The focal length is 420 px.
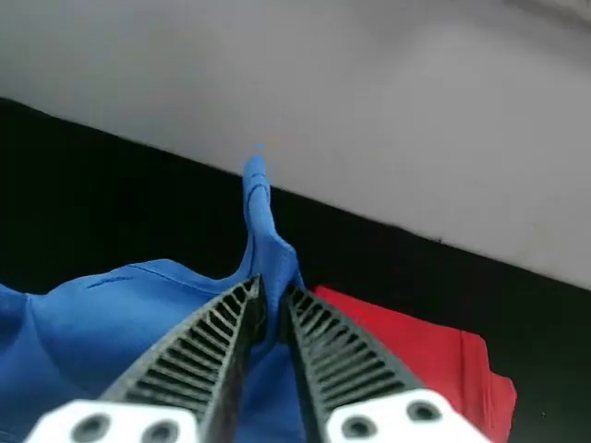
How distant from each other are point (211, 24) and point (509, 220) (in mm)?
326

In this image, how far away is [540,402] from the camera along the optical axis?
37.0 centimetres

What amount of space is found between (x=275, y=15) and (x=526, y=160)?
9.35 inches

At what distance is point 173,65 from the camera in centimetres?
37.0

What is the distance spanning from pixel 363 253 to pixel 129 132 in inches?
10.90

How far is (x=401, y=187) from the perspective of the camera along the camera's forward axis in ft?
1.354

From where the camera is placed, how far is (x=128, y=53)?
0.373m

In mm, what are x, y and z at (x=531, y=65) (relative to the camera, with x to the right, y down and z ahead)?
(170, -106, 296)

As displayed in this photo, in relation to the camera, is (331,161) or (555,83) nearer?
(555,83)

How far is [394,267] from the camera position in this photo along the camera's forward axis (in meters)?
0.436

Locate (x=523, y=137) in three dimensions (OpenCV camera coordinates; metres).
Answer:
(0.188, -0.063, 0.340)

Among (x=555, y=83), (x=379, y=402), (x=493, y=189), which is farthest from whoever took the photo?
(x=493, y=189)

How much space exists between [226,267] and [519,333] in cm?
29.3

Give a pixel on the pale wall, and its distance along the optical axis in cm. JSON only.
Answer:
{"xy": [388, 101], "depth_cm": 34.4}

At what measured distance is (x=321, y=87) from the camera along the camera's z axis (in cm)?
35.0

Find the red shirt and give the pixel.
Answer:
(406, 355)

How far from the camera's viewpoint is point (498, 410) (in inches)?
12.72

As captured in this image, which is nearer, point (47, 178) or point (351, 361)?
point (351, 361)

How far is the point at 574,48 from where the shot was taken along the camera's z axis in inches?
11.09
